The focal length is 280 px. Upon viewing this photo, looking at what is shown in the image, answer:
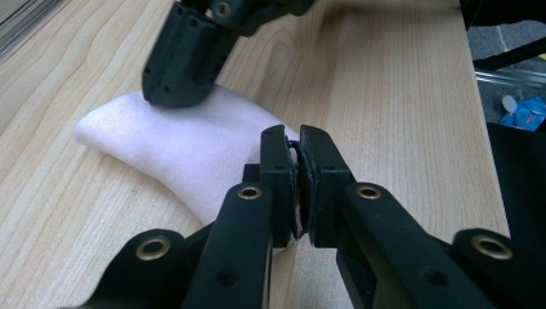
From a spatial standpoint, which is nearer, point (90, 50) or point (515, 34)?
point (90, 50)

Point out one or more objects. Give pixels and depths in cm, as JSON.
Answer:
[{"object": "cloth", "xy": [187, 144], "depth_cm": 10.8}]

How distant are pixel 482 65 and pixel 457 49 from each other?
1.09m

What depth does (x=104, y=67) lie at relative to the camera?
0.534 feet

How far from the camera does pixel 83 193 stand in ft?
0.40

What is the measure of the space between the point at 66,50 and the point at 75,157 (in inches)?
3.25

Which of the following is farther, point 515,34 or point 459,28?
point 515,34

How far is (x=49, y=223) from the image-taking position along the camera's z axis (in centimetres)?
11.5

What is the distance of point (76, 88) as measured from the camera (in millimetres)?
154

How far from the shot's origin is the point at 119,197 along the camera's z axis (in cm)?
12.2

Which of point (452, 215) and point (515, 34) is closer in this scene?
point (452, 215)

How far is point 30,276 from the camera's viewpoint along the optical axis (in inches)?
4.14

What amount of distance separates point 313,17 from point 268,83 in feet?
0.23

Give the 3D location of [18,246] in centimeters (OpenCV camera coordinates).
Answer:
(-10.1, 3.7, 11.0)

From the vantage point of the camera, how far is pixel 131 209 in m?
0.12

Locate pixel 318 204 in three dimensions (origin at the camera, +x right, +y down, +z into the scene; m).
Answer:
(0.012, 0.013, 0.072)

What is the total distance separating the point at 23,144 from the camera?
0.442 feet

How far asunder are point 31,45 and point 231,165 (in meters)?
0.17
